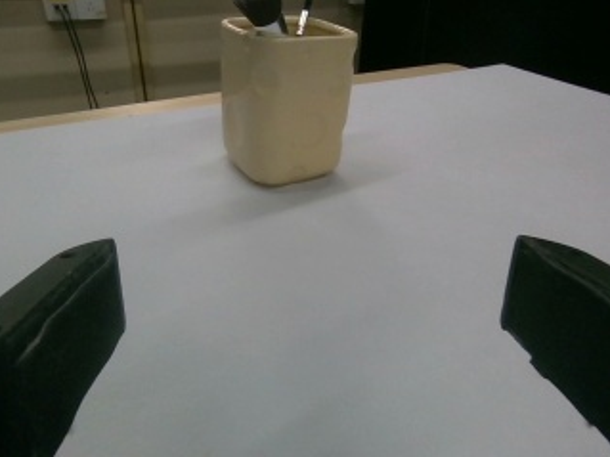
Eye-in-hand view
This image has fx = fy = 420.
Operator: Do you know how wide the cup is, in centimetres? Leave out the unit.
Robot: 9.5
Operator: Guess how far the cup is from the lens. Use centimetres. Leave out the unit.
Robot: 26.8
